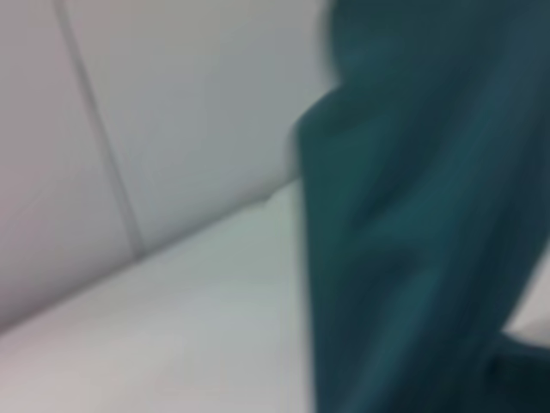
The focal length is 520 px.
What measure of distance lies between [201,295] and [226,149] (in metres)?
0.270

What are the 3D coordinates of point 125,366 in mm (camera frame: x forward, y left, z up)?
(440, 130, -132)

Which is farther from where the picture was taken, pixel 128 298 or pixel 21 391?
pixel 128 298

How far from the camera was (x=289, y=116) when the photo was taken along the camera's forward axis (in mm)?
795

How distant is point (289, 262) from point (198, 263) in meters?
0.122

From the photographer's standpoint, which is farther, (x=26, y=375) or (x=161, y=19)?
(x=161, y=19)

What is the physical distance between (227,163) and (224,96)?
0.301ft

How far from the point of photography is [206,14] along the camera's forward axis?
67.9 cm

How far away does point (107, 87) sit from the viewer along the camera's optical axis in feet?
2.027

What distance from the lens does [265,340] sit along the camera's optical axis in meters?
0.420

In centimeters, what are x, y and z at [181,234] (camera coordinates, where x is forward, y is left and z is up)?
(71.0, 13.4, -3.6)

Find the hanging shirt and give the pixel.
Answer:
[421, 224]

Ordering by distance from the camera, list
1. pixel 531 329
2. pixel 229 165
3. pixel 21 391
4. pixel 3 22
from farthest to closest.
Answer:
pixel 229 165
pixel 3 22
pixel 21 391
pixel 531 329

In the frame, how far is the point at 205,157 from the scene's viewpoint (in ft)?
2.348

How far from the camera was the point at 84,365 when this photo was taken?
45.8 centimetres

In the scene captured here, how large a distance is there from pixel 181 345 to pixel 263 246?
0.182m

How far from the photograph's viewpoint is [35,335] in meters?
0.537

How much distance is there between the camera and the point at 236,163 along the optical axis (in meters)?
0.750
